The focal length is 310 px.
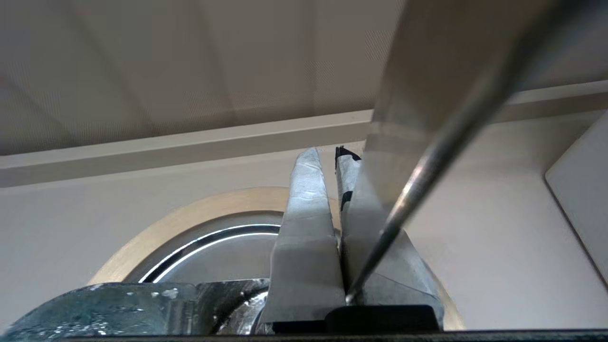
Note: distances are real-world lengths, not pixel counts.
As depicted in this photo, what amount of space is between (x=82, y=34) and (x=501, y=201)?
0.337m

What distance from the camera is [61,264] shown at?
0.774ft

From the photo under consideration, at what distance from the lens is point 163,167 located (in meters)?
0.279

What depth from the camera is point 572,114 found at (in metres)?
0.306

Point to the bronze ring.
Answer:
(190, 208)

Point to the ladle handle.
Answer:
[428,166]

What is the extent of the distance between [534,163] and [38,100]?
0.422 metres

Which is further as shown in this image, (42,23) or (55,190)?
(55,190)

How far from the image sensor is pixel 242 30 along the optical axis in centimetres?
20.7

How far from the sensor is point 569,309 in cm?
21.4

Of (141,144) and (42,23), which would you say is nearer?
(42,23)

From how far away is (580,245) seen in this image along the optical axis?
238 mm

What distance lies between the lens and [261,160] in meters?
0.283

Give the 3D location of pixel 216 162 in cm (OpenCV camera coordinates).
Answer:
(-8.2, -0.9, 28.2)

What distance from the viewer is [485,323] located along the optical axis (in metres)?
0.212

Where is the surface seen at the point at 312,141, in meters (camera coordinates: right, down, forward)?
(0.006, -0.028, 0.283)

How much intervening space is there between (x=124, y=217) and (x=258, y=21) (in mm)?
191

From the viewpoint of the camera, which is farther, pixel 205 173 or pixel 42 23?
pixel 205 173

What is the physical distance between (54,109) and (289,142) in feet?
0.629
